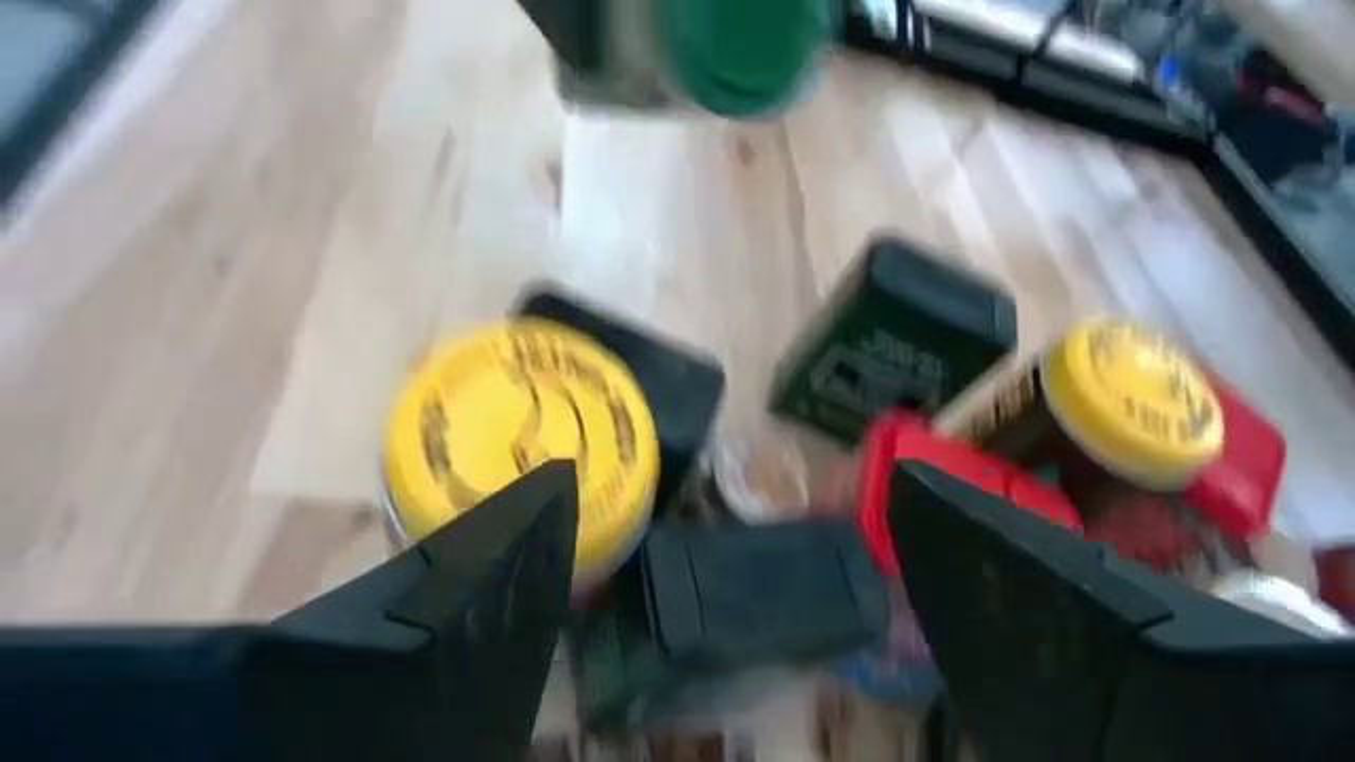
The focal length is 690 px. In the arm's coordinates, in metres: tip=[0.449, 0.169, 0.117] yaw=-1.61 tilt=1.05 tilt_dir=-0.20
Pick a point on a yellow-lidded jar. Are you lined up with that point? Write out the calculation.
Yellow-lidded jar: pixel (519, 398)
Spot straight below the gripper: (673, 591)
Gap right in the image ≈ -0.036 m
Gap up in the image ≈ 0.022 m
Image right, in the arm's axes = (cos(yaw), sin(yaw)) = (cos(-1.61), sin(-1.61)) = (-0.039, -0.999)
Image up, in the arm's axes = (-sin(yaw), cos(yaw)) = (0.999, -0.039)
Move = gap right × image right + gap up × image up = -0.036 × (-0.039, -0.999) + 0.022 × (0.999, -0.039) = (0.023, 0.035) m
New position = tip + move = (0.449, 0.169) + (0.023, 0.035) = (0.472, 0.204) m
Distance to move = √(0.023² + 0.035²) = 0.042 m
Lined up (within 0.02 m)? 0.042 ≥ 0.02, so no
